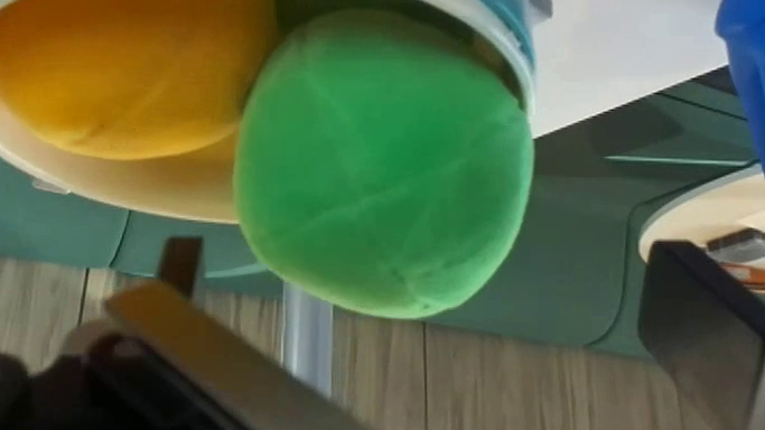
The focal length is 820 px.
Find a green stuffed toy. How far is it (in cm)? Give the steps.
Location: (385, 138)
Endpoints: (250, 97), (516, 231)
Apparent span = √((516 - 250)² + (231 - 97)²) = 298 px
Physical span ≈ 5.7 cm
Depth = focal length · physical span / apparent span = 820 · 5.7 / 298 = 15.7 cm
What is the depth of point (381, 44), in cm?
15.1
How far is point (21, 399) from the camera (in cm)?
9.8
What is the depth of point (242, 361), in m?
0.100
